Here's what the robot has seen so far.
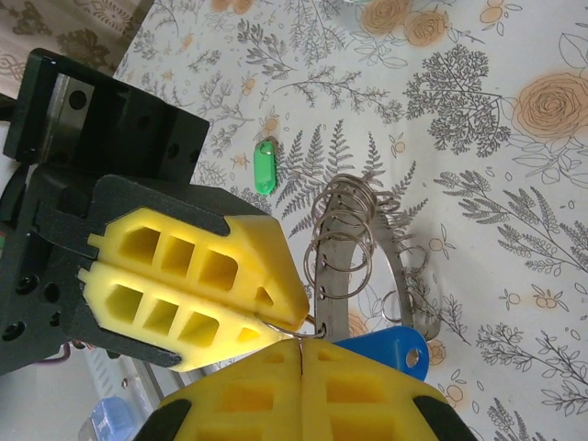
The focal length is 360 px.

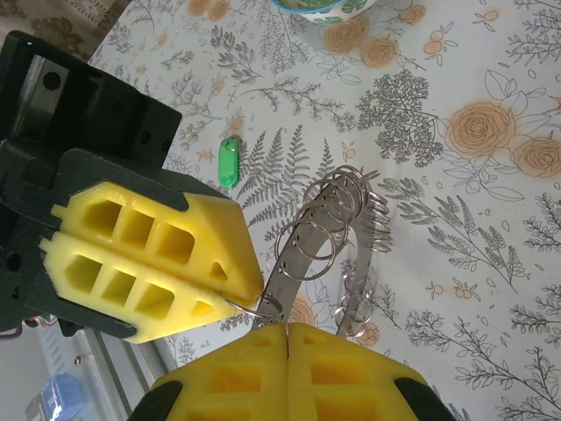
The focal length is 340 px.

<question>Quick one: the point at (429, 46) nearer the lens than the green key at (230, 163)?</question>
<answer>yes</answer>
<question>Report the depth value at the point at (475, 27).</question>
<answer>25.1 cm</answer>
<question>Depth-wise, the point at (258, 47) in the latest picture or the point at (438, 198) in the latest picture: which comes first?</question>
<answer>the point at (438, 198) in the latest picture</answer>
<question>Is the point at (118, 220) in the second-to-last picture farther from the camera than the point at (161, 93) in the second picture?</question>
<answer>no</answer>
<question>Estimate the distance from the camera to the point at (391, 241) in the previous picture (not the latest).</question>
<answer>24.3 cm</answer>
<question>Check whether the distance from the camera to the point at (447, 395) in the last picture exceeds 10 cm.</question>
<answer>yes</answer>
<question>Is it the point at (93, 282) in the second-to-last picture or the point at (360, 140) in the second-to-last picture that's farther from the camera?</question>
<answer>the point at (360, 140) in the second-to-last picture</answer>
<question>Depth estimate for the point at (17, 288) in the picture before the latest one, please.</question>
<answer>11.1 cm</answer>
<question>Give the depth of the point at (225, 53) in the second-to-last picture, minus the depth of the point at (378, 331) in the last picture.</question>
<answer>14.9 cm</answer>
